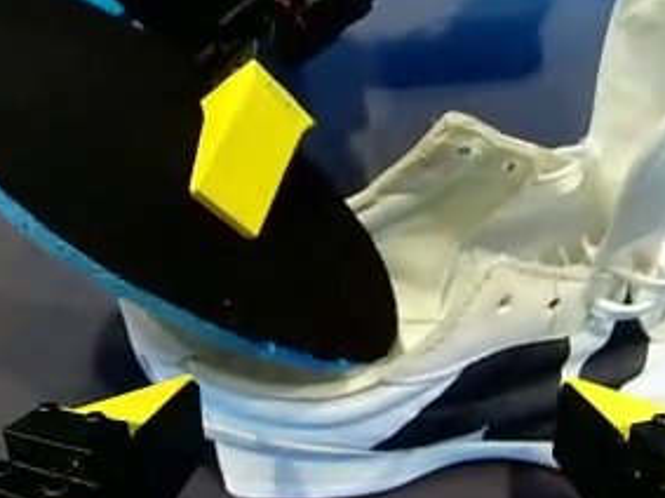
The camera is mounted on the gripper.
Subtracting the depth of the spot at pixel x=487, y=494 from that of the spot at pixel x=468, y=88 gives 19.4 cm.
The estimated depth of the spot at pixel x=457, y=62 from the camera is 40.4 cm.
Between the spot at pixel x=586, y=212 and the spot at pixel x=186, y=203, the one lying at greater depth is the spot at pixel x=586, y=212.
Measured from the camera, the spot at pixel x=207, y=407 is 15.3 cm away.
The range from the camera to the spot at pixel x=57, y=311 is 29.0 cm.
